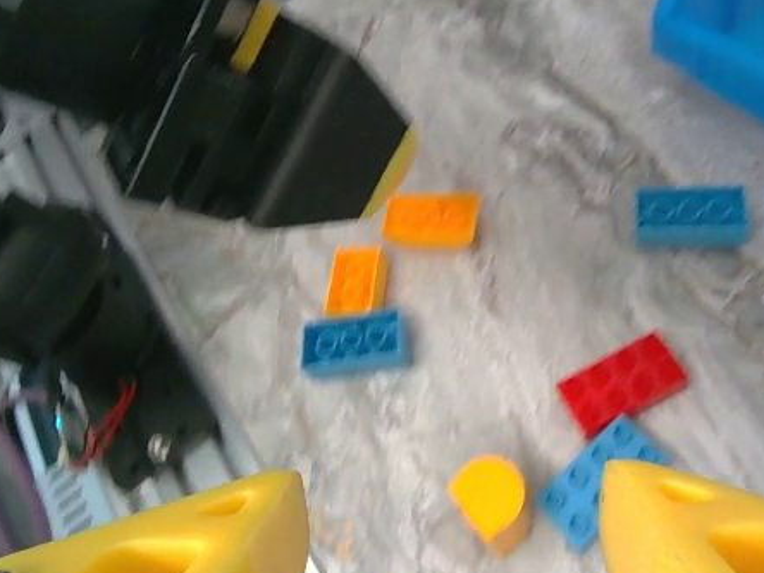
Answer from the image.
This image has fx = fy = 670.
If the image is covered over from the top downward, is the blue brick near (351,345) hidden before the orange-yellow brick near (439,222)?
no
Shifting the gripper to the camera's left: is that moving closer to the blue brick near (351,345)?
yes
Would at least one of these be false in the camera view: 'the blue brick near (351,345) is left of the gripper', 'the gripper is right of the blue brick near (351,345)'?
no
